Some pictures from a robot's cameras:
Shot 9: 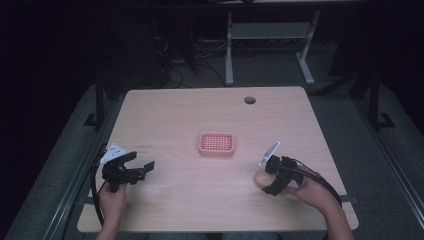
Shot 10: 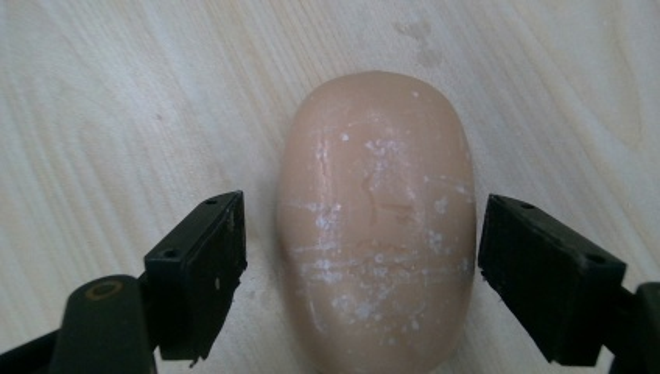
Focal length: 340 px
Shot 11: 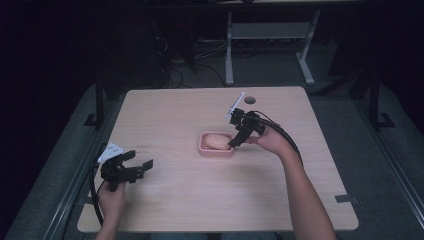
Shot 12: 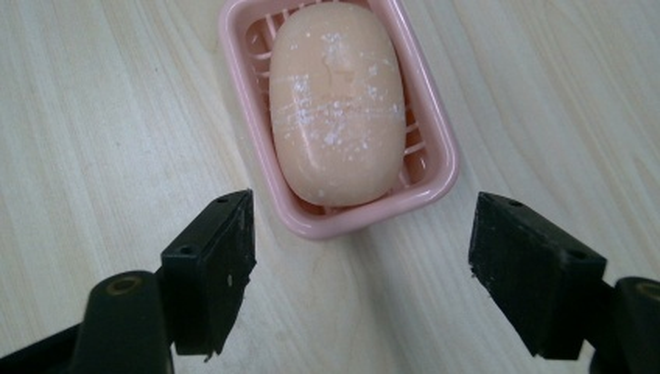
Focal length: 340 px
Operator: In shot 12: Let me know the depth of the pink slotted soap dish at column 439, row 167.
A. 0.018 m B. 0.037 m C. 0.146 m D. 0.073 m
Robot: C.
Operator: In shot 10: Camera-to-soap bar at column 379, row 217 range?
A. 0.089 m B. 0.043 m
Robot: A.
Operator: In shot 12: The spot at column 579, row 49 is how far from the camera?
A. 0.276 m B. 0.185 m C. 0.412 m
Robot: B.
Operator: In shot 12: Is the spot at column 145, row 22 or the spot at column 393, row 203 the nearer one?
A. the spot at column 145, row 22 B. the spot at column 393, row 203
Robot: B.
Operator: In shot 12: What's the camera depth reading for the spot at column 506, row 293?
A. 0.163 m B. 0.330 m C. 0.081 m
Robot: C.
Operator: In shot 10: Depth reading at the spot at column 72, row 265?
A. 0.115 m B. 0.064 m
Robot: A.
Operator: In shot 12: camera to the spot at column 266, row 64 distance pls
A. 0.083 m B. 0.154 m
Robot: B.
